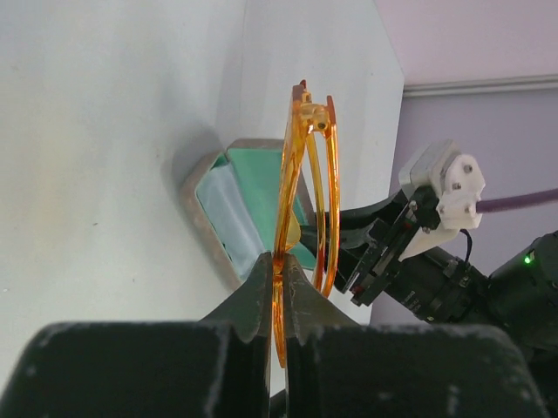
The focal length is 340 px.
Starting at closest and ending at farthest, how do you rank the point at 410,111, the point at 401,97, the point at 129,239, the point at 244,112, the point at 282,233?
the point at 282,233
the point at 129,239
the point at 244,112
the point at 401,97
the point at 410,111

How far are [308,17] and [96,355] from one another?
49.2 cm

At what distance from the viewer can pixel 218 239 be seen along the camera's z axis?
1.101ft

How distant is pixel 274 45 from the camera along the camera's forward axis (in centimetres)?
38.4

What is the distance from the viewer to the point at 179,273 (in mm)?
301

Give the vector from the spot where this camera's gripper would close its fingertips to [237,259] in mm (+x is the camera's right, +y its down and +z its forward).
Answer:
(-46, 34, 219)

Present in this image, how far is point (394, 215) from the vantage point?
0.921ft

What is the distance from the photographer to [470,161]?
0.219 meters

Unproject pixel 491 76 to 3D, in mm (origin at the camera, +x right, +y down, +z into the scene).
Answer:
(543, -352, 874)

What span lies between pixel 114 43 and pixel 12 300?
0.565ft

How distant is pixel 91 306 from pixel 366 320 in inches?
29.85

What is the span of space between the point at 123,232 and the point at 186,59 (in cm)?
14.8

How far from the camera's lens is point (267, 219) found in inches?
14.62

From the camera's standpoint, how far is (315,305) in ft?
0.286

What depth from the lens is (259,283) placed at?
4.12 inches

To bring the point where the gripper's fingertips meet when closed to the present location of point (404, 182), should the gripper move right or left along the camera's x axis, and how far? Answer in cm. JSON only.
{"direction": "right", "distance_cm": 8.2}

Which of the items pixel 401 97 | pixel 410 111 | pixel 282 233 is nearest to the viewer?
pixel 282 233

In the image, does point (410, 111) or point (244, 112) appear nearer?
point (244, 112)

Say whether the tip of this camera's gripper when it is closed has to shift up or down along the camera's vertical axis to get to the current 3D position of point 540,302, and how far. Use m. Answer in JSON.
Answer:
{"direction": "down", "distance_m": 0.038}

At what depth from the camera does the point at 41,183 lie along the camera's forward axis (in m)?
0.199

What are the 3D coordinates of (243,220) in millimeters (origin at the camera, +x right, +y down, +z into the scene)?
(-42, 10, 370)

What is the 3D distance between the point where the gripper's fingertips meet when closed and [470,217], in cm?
12.2

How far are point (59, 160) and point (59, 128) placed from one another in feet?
0.063

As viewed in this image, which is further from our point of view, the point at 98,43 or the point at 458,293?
the point at 458,293

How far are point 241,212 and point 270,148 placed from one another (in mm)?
87

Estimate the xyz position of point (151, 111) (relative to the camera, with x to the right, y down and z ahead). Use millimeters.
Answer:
(-99, -76, 257)

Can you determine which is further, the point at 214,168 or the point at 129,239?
the point at 214,168
